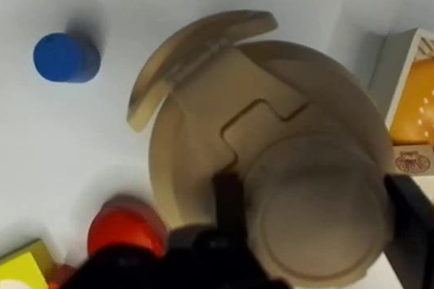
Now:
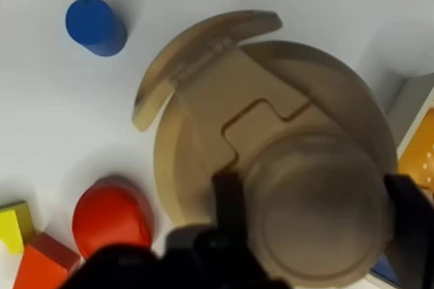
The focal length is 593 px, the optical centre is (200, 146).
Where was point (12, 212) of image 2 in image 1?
[28, 253]
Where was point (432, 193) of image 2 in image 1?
[432, 147]
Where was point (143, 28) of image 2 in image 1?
[115, 47]
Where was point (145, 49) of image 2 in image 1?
[121, 66]
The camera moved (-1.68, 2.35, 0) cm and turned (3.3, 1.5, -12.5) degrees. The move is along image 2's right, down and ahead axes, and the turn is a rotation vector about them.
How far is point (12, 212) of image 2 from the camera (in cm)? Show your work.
In image 1: (28, 253)
Lens distortion: small
Corrected for the turn = (28, 253) rotated by (-3.3, -1.5, 12.5) degrees = (-14, 247)
Shift in y = 247 - 212 = 35 px
Pixels from centre = 247 - 146 = 101 px
Depth = (focal length * move down - pixels from centre * move ahead) / shift = (593 * 2.35 - 101 * 0) / 35 = (1393.55 - 0) / 35 = 1393.55 / 35 = 39.8 cm
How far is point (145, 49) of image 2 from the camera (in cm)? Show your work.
In image 1: (121, 66)
Lens distortion: small
Corrected for the turn = (121, 66) rotated by (-3.3, -1.5, 12.5) degrees = (121, 83)
Shift in y = 83 - 49 = 34 px
Pixels from centre = 83 - 146 = -63 px
Depth = (focal length * move down - pixels from centre * move ahead) / shift = (593 * 2.35 - (-63) * 0) / 34 = (1393.55 - 0) / 34 = 1393.55 / 34 = 41.0 cm
